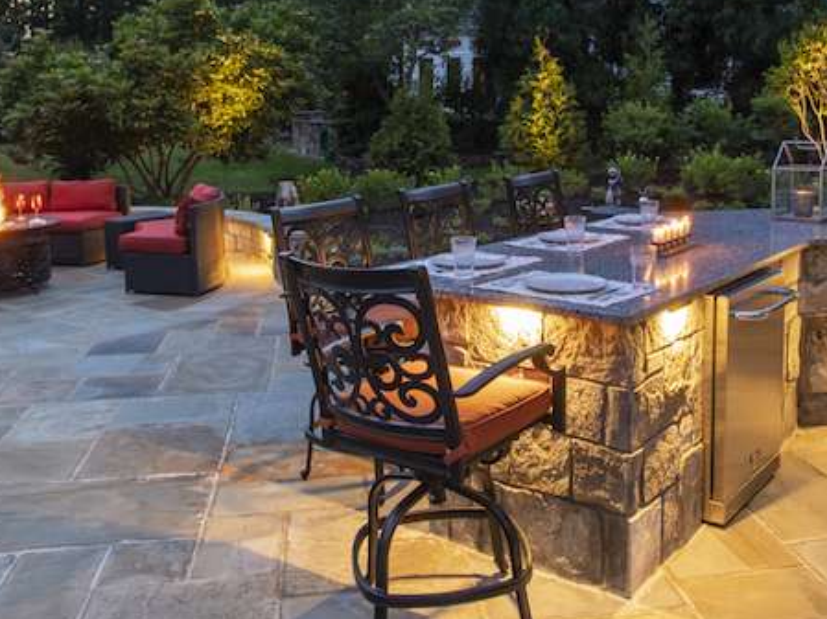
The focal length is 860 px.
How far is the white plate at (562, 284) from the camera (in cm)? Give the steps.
Opposite edges: (524, 283), (610, 284)
Real size: about 27.6 cm
Size in pixels = sqrt((610 - 524)^2 + (284 - 283)^2) = 86 px
Distance from the camera = focal length * real size / size in pixels = 860 * 27.6 / 86 = 276.0 cm
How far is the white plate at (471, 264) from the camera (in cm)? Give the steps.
Opposite edges: (429, 261), (509, 261)
Real size: about 30.1 cm
Size in pixels = 509 - 429 = 80 px
Distance from the camera = focal length * real size / size in pixels = 860 * 30.1 / 80 = 323.6 cm
